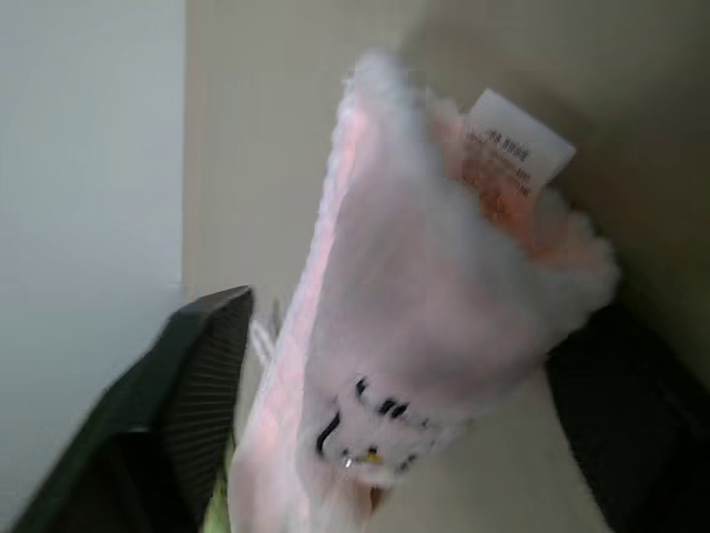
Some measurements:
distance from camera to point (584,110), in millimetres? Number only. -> 83
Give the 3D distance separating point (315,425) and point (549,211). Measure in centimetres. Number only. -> 6.9
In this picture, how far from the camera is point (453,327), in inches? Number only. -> 2.8
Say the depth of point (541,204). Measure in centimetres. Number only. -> 8.6
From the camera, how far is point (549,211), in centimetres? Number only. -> 8.4
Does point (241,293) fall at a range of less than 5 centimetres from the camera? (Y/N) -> N
